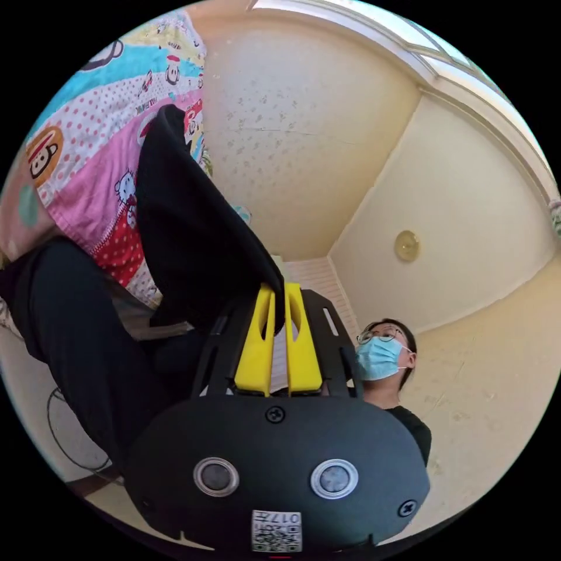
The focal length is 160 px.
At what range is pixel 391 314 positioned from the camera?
7.665 ft
